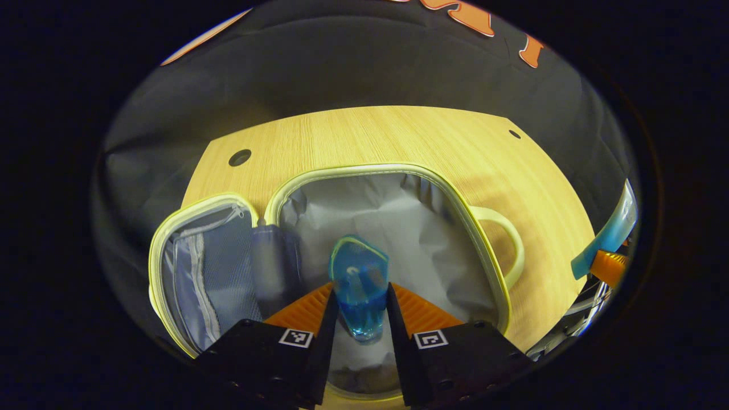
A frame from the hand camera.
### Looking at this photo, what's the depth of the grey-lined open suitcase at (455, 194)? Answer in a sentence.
I'd say 19.6 cm.

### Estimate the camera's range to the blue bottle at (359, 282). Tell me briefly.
Estimated at 13.1 cm.

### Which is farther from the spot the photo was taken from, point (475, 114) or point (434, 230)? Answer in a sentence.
That's point (475, 114).

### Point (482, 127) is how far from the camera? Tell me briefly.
Maybe 43.3 cm.

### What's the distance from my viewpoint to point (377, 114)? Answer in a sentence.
I'd estimate 42.2 cm.

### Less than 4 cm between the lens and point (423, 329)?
no

